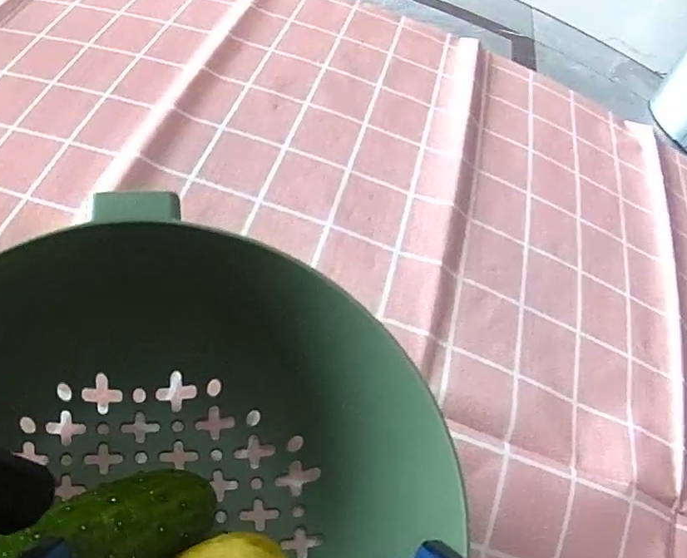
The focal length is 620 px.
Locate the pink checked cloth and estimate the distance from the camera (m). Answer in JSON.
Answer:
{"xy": [338, 88], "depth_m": 0.398}

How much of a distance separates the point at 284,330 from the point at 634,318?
243mm

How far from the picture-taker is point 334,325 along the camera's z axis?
0.21 m

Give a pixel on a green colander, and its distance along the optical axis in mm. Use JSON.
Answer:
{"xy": [338, 356], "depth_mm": 213}

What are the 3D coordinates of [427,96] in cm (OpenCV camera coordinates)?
(6.0, -12.8, 42.0)

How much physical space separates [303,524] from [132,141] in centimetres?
22.2

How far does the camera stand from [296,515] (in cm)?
23.7

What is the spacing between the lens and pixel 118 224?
19.8 cm

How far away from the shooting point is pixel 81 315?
21.3 centimetres

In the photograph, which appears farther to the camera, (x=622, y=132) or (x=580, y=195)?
(x=622, y=132)

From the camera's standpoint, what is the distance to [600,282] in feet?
1.19

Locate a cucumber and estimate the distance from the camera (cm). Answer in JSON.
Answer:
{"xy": [121, 530], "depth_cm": 17.2}

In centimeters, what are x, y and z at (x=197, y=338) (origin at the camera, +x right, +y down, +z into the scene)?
(-5.5, 2.2, 23.0)

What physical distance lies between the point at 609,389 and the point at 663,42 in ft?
5.02

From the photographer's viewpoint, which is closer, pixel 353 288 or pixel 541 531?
pixel 541 531

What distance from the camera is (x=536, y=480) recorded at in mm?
272

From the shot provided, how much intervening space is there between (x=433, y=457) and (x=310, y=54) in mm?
313

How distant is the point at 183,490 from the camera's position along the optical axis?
202 mm

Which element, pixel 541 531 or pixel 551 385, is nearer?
pixel 541 531

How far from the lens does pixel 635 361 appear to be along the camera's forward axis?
33.7 cm
